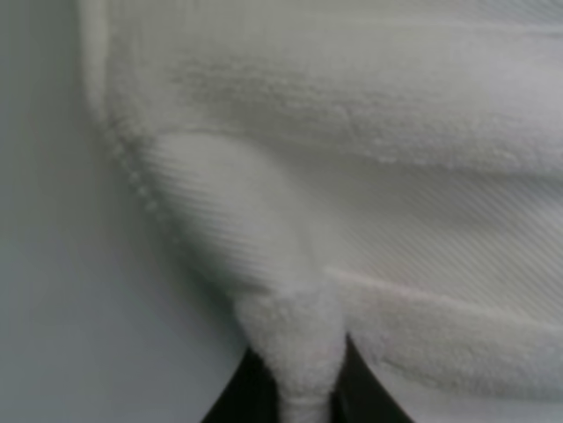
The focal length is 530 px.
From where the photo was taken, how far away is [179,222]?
109mm

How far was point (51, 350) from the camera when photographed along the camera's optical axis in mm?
121

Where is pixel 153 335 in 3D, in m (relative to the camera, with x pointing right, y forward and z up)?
(-0.028, 0.120, -0.027)

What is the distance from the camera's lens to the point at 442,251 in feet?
0.371

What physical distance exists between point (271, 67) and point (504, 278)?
65 millimetres

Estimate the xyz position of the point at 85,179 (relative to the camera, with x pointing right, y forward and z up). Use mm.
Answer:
(-40, 111, 7)

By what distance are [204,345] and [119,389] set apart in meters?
0.023

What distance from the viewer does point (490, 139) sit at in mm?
105

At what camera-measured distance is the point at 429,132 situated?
0.105 m

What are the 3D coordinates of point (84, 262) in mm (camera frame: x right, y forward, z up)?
(-42, 115, -10)

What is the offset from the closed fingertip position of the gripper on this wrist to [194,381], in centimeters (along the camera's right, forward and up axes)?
(-2.4, 0.2, -0.7)

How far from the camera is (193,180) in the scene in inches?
4.17

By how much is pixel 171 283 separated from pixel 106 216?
20 mm

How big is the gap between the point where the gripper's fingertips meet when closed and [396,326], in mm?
22

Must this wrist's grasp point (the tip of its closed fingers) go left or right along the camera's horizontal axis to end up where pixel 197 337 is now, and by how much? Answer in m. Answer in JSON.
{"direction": "left", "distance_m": 0.023}

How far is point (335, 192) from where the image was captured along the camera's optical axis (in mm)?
114

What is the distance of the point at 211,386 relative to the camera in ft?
0.305

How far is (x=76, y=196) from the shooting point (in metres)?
0.112

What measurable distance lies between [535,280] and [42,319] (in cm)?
10.7

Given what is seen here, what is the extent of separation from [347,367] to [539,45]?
72mm
